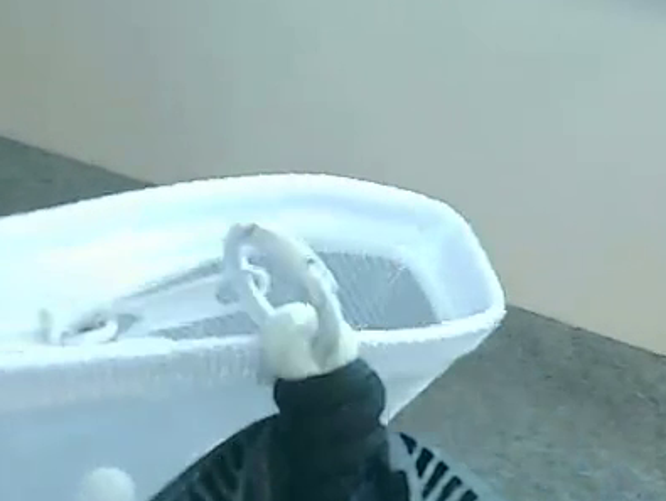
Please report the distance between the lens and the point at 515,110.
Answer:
50 centimetres
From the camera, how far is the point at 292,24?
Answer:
53 centimetres
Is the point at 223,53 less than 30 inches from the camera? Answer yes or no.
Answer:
yes
